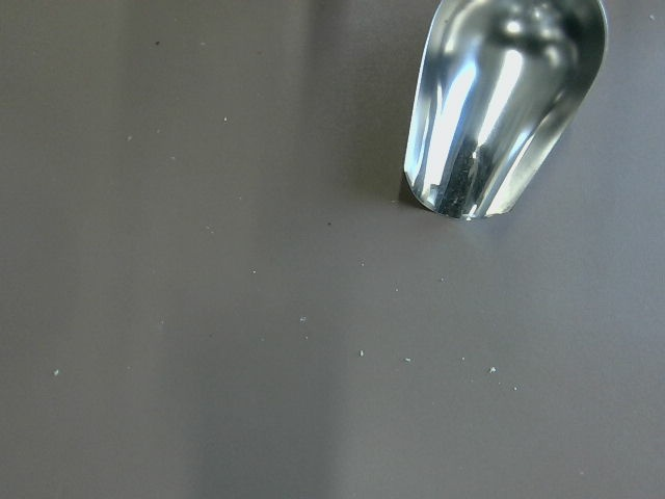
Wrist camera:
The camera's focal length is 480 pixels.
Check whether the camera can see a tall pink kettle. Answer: No
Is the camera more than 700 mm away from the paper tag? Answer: No paper tag visible
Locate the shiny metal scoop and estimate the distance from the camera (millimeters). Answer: (504, 104), 283 mm
